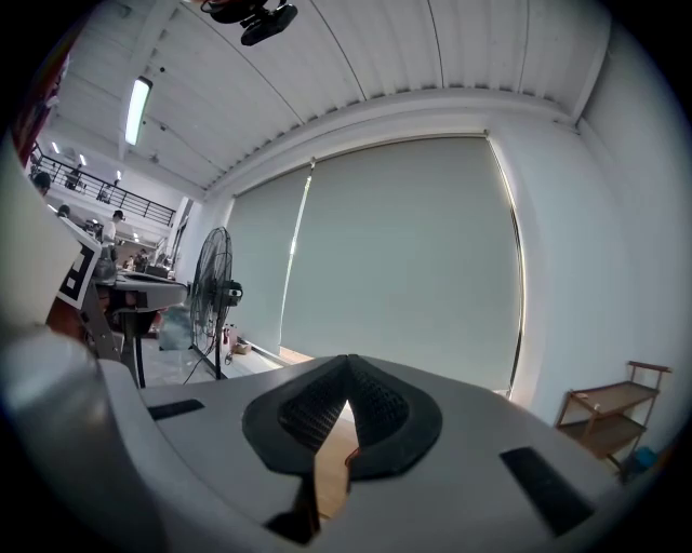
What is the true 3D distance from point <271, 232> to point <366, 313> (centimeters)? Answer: 131.7cm
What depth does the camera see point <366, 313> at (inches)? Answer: 42.7in
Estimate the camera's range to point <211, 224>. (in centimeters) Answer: 221.1cm
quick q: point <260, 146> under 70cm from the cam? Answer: no
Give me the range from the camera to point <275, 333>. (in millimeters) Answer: 1394mm
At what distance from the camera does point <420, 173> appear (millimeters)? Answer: 1096mm
